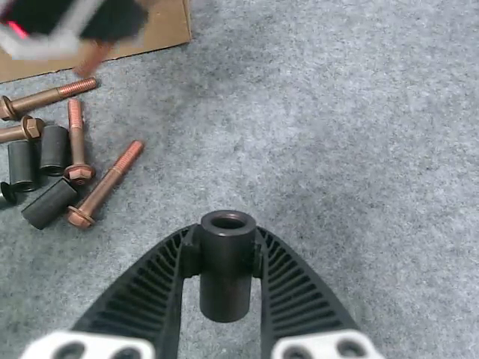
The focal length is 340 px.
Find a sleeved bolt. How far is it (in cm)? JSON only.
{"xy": [78, 172], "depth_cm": 23.6}
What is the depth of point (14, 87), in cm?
28.0
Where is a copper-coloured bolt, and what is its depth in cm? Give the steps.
Pixel: (78, 216)
Endpoints: (72, 224), (139, 156)
Span in pixels = √((139 - 72)² + (224 - 156)²) = 95 px
True span ≈ 6.6 cm
Depth = focal length · true span / span in pixels = 340 · 6.6 / 95 = 23.6 cm
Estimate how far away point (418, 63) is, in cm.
29.7
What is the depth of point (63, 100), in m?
0.276
